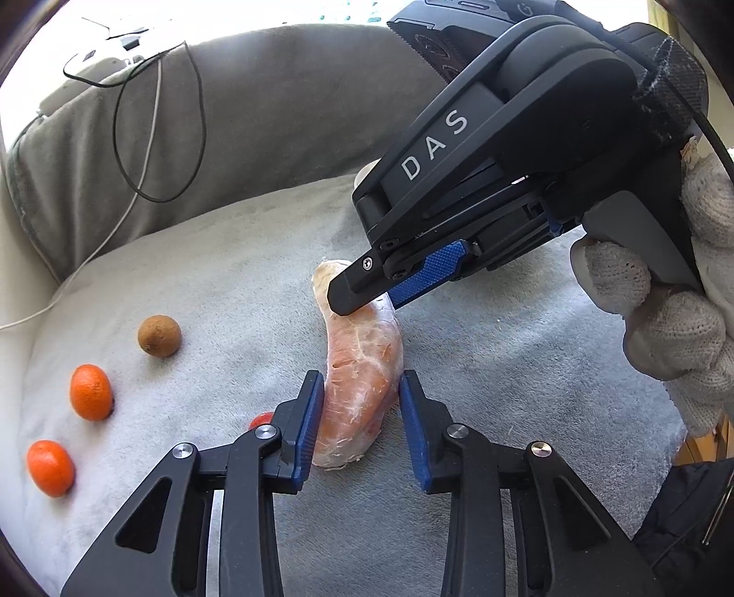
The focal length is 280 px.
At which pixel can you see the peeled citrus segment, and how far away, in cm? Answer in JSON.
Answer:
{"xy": [363, 349], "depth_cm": 11.9}

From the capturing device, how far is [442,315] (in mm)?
171

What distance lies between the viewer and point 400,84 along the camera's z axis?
267 millimetres

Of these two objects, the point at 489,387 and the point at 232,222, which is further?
the point at 232,222

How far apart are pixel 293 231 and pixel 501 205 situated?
0.188 metres

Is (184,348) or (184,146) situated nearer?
(184,348)

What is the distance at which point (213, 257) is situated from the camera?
0.209 metres

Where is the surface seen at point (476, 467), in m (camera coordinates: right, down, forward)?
(0.030, 0.042, 0.061)

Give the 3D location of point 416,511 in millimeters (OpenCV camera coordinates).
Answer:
(24, 88, 96)

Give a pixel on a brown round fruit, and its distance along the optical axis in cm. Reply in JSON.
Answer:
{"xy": [159, 335], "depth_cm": 13.8}

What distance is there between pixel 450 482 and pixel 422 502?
0.051m

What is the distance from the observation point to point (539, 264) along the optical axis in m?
0.205

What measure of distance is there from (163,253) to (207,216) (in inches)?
2.53

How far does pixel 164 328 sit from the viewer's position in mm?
142

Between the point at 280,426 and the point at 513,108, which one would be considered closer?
the point at 513,108

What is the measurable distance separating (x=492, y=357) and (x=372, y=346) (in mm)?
78

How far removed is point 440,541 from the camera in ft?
0.280

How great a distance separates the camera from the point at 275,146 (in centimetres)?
26.8

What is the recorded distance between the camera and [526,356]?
0.146 meters

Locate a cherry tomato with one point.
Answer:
[262, 419]
